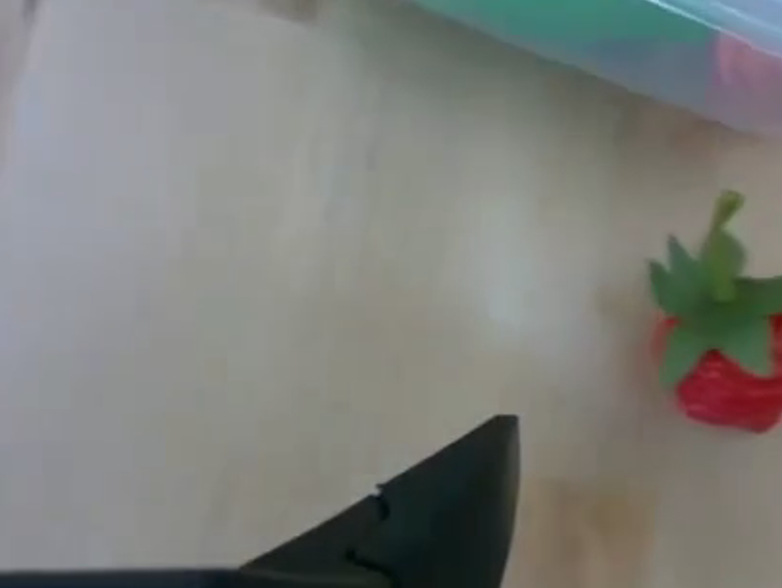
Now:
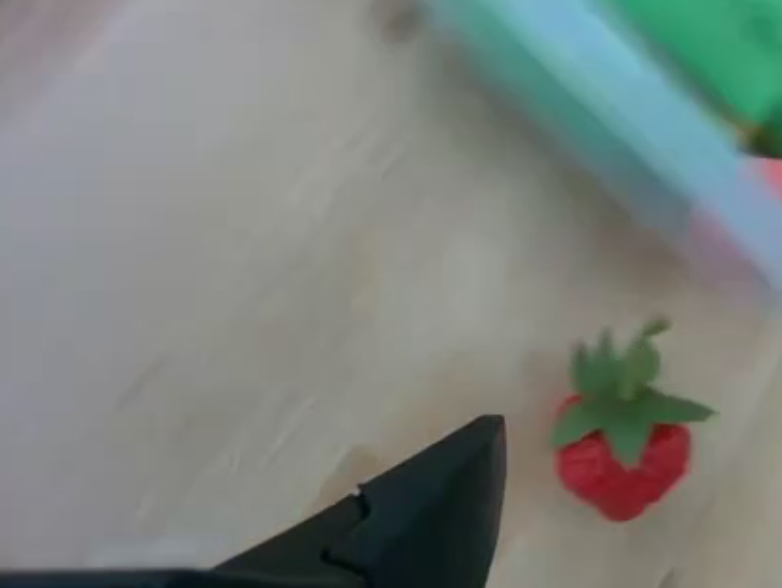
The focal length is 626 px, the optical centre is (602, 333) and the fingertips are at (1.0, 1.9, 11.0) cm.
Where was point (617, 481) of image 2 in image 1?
[748, 391]
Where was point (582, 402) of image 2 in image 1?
[680, 323]
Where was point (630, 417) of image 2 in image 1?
[741, 319]
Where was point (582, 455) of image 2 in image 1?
[704, 379]
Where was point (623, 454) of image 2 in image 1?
[748, 360]
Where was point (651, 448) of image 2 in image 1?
[777, 343]
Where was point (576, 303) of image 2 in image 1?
[624, 216]
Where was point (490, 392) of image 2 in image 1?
[574, 348]
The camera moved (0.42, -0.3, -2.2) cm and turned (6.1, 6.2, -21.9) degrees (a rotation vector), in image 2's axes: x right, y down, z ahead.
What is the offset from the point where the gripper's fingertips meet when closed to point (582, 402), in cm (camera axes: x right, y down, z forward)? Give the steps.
In image 1: (680, 323)
Lens distortion: small
With the camera's turn undone = (680, 323) rotated by (-6.1, -6.2, 21.9) degrees = (599, 405)
Disparity in x = 599 - 582 = 17 px
Pixels from centre = 599 - 602 = -3 px
Depth = (focal length · move right - pixels from centre · move ahead) / disparity = (626 · 0.42 - (-3) · (-2.2)) / 17 = (262.92 - 6.6) / 17 = 256.32 / 17 = 15.1 cm
Right of the camera = (x - centre x) · depth / focal length = (582 - 602) · 15.1 / 626 = -0.5 cm
Down from the camera = (y - centre y) · depth / focal length = (402 - 333) · 15.1 / 626 = 1.7 cm
Offset = (right, down, depth) - fingertips = (-0.5, 1.7, 15.1) - (1.0, 1.9, 11.0) = (-1.5, -0.2, 4.1) cm
Between the fingers? no
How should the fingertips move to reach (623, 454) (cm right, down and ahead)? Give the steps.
In image 1: (748, 360)
Lens distortion: small
With the camera's turn undone = (748, 360) rotated by (-6.1, -6.2, 21.9) degrees = (648, 465)
Disparity in x = 648 - 623 = 25 px
Pixels from centre = 648 - 602 = 46 px
Depth = (focal length · move right - pixels from centre · move ahead) / disparity = (626 · 0.42 - 46 · (-2.2)) / 25 = (262.92 - (-101.2)) / 25 = 364.12 / 25 = 14.6 cm
Right of the camera = (x - centre x) · depth / focal length = (623 - 602) · 14.6 / 626 = 0.5 cm
Down from the camera = (y - centre y) · depth / focal length = (454 - 333) · 14.6 / 626 = 2.8 cm
Offset = (right, down, depth) - fingertips = (0.5, 2.8, 14.6) - (1.0, 1.9, 11.0) = (-0.5, 0.9, 3.6) cm
Between the fingers? no
